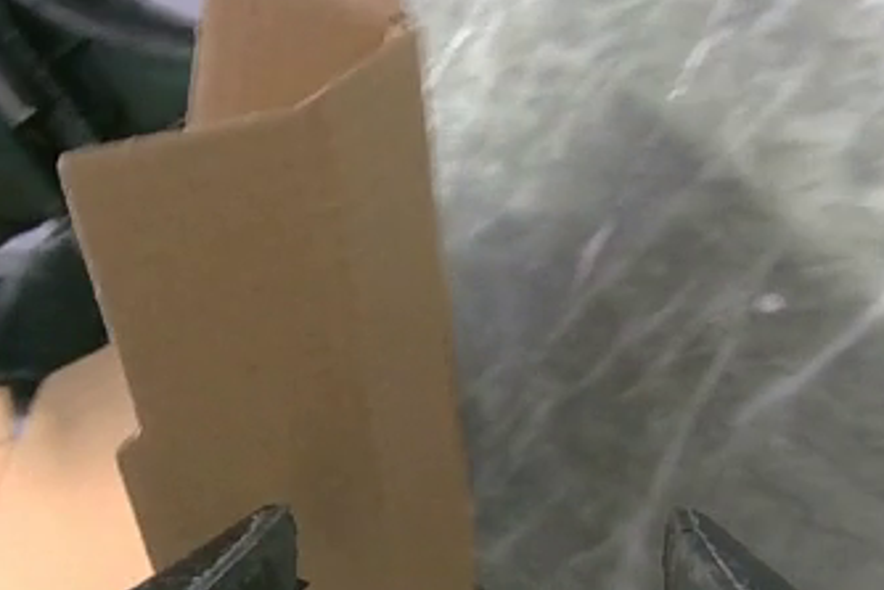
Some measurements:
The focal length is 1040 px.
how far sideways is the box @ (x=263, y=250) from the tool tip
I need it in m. left 0.032
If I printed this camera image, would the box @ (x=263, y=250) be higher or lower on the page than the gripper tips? higher
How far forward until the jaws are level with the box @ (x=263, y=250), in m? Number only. 0.035
